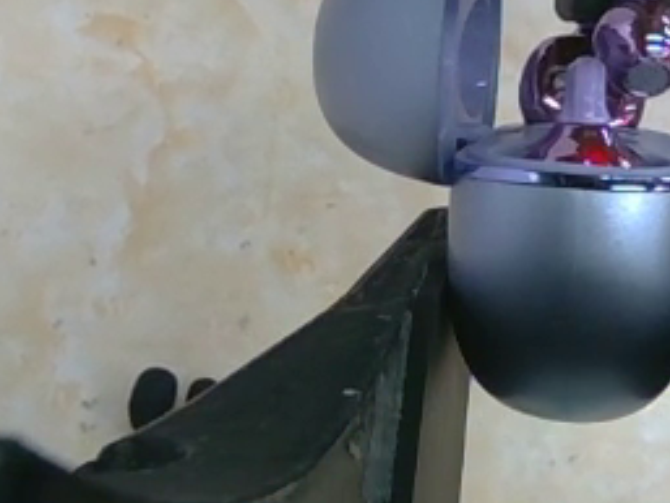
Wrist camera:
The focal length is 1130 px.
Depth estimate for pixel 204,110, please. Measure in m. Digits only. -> 0.409
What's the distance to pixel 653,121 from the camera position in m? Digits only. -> 0.406
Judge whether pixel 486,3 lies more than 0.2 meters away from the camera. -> Nope.
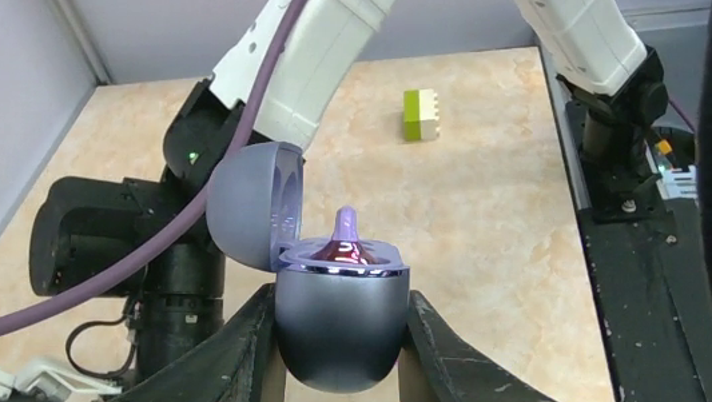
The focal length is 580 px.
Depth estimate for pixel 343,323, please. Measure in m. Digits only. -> 0.106
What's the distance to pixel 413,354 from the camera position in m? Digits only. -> 0.097
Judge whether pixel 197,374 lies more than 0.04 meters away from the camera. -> Yep.
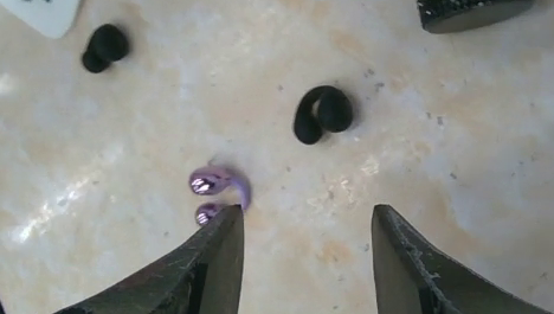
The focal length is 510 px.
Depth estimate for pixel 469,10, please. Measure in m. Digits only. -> 0.156
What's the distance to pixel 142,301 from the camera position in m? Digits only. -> 0.082
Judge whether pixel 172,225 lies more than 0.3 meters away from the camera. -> Nope.
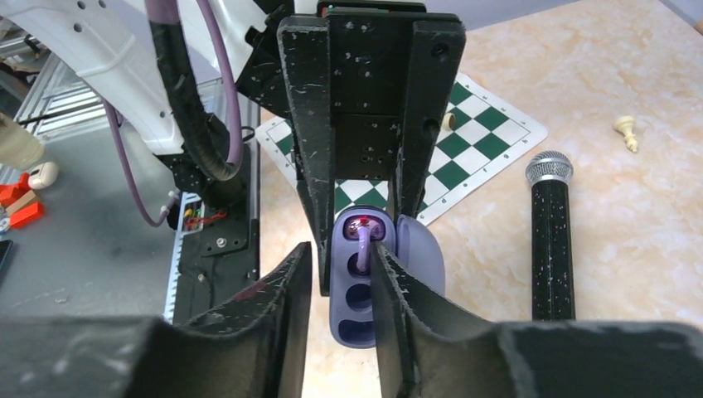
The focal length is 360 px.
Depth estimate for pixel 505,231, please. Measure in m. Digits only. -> 0.436
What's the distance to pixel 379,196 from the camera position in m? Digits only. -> 0.499
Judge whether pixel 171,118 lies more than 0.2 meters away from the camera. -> Yep.
